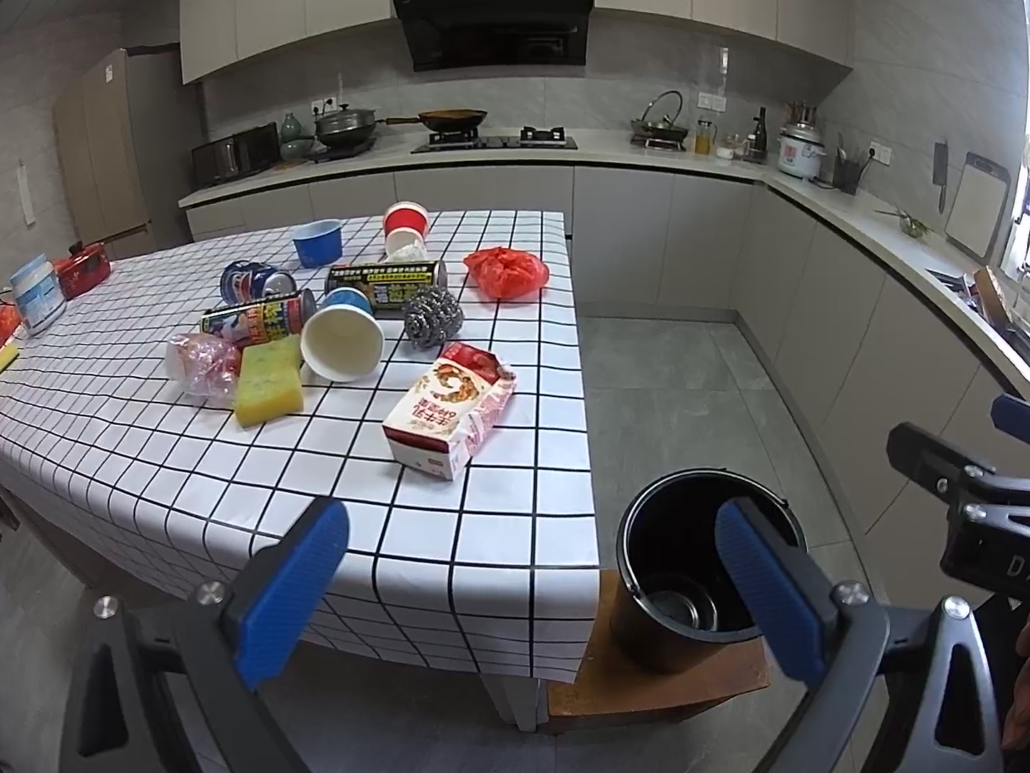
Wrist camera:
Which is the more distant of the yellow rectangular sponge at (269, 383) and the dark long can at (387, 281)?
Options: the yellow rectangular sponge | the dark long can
the dark long can
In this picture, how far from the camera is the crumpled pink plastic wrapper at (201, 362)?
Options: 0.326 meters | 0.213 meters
0.326 meters
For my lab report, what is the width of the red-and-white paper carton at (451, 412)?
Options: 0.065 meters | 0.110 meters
0.065 meters
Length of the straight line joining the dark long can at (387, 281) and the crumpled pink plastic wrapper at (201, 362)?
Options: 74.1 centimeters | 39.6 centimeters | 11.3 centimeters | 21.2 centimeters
21.2 centimeters
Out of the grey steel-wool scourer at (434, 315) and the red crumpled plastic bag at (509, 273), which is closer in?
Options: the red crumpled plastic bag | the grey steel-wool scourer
the grey steel-wool scourer
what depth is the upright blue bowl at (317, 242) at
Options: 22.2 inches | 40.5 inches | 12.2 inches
22.2 inches
